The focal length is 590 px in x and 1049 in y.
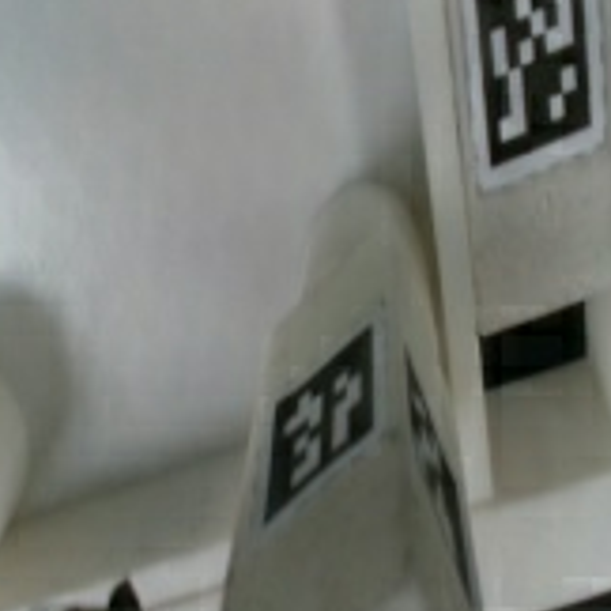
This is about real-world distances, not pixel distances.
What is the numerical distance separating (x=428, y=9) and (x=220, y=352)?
7.9cm

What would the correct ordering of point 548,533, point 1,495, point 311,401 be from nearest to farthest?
point 311,401 < point 548,533 < point 1,495

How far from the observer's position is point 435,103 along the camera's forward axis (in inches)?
4.62

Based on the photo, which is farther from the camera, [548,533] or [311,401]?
[548,533]

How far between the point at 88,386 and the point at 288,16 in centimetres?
8.1

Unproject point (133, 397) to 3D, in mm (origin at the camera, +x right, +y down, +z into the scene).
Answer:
(-47, 14, 170)

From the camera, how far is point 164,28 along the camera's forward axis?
14.4 centimetres

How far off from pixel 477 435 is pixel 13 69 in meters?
0.12

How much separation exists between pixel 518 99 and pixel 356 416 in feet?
0.17

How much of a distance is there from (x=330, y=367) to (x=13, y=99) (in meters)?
0.09

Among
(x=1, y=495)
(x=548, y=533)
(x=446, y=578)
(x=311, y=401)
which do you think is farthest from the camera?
(x=1, y=495)

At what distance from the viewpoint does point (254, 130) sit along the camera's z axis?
14.8 cm

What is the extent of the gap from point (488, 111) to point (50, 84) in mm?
103

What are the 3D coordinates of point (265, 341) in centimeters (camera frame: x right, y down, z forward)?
(-1.1, 0.5, 16.2)

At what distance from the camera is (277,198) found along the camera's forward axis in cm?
15.2

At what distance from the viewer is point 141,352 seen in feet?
0.55

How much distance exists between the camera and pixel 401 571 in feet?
0.23

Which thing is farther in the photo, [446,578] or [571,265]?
[571,265]

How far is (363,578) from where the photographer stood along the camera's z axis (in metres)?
0.07

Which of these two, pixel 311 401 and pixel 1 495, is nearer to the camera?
pixel 311 401

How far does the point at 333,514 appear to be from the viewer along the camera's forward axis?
0.279 ft

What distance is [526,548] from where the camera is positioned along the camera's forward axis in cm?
14.0

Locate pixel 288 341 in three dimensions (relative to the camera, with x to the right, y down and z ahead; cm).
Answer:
(-0.4, 0.4, 12.8)
